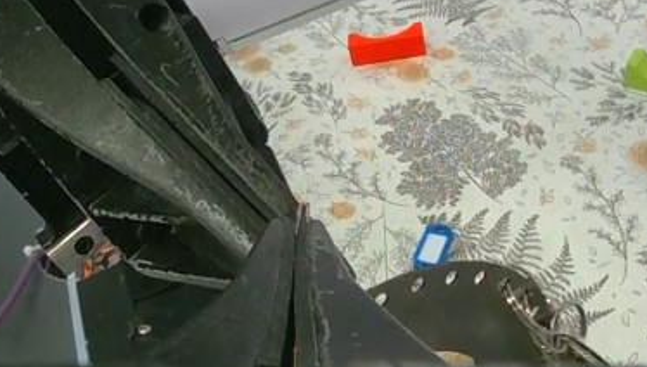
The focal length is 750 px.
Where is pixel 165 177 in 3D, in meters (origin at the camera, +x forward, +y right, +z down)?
(0.173, -0.037, -0.002)

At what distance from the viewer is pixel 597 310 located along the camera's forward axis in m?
0.503

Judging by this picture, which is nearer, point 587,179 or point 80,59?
point 80,59

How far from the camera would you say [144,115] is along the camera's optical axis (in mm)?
178

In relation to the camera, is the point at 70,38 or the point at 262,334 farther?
the point at 70,38

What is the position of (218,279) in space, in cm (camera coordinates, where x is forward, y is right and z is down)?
(19.7, -2.8, 2.5)

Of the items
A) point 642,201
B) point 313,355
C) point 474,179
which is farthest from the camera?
point 474,179

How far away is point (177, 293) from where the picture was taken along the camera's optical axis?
0.588 meters

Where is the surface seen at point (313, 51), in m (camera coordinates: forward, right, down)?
(0.791, -0.011, -0.141)

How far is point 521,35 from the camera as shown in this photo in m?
0.735

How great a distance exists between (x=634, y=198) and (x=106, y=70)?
18.73 inches

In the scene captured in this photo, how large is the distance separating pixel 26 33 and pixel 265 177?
0.218 feet

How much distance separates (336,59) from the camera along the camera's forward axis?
30.41 inches

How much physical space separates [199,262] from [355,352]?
12.5cm

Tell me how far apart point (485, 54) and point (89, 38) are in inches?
23.27

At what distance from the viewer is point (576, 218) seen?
1.843 feet

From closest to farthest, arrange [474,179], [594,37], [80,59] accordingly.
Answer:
[80,59] → [474,179] → [594,37]

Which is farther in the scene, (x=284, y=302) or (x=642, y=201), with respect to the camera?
(x=642, y=201)

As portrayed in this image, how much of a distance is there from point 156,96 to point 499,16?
645mm

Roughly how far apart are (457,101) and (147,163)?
54.2 centimetres

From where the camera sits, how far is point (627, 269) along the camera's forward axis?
0.522 m

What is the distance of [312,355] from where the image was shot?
8.2 centimetres

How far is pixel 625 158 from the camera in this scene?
23.35 inches
